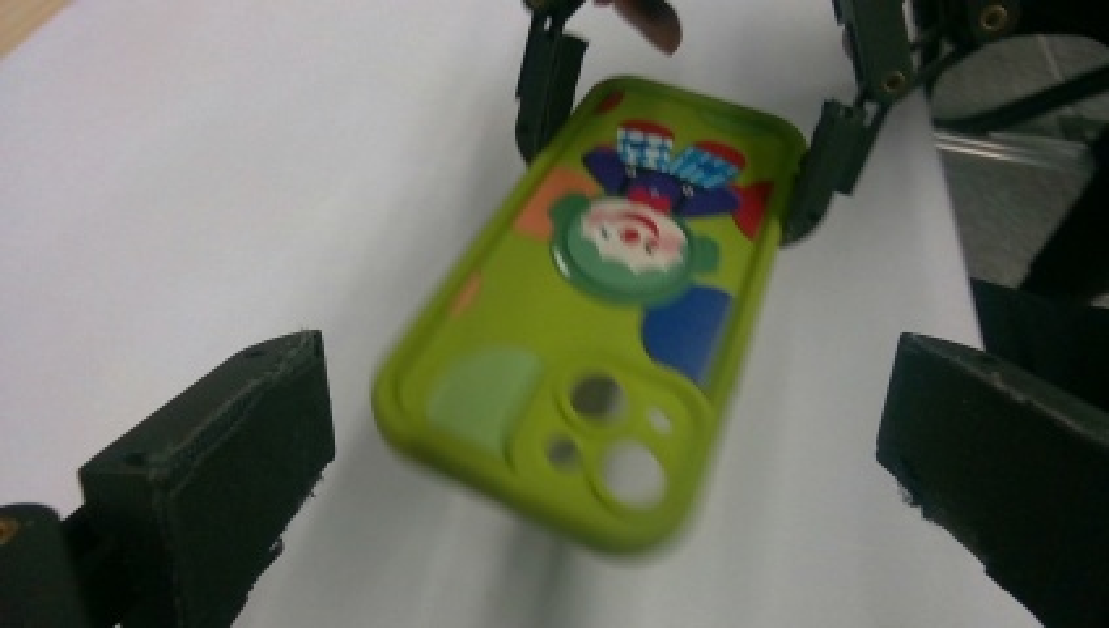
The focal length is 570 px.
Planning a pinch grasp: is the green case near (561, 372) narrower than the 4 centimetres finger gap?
no

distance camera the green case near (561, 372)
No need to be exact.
approximately 13 centimetres

